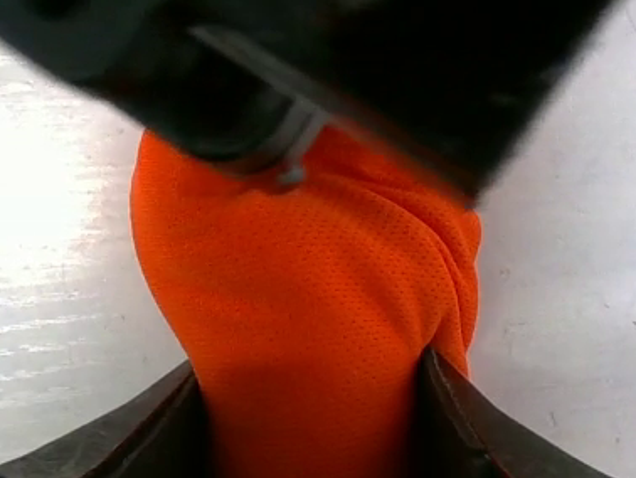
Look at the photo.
Of the point at (480, 458) and the point at (47, 224), is the latter farther from the camera? (yes/no)
Yes.
Given the point at (327, 414) and the point at (525, 246), return the one closer to the camera.
point at (327, 414)
the point at (584, 263) further from lens than the point at (302, 251)
(yes/no)
Yes.
I'd like the distance from the camera to the point at (419, 408). Give it in centimetres.
12.8
Say how far the point at (525, 246) is from the point at (327, 414). Give it in centimetres.
7.5
